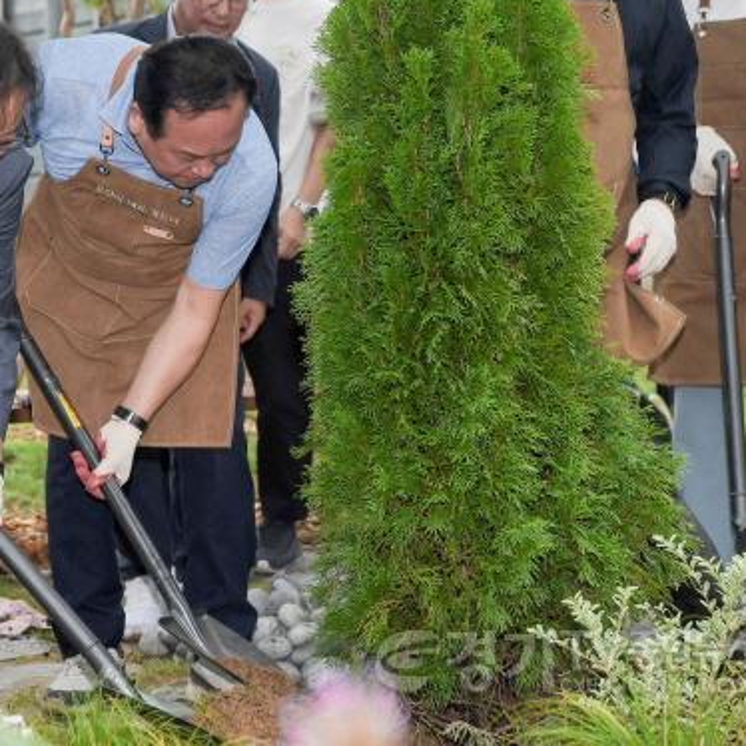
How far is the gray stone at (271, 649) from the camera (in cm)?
853.0
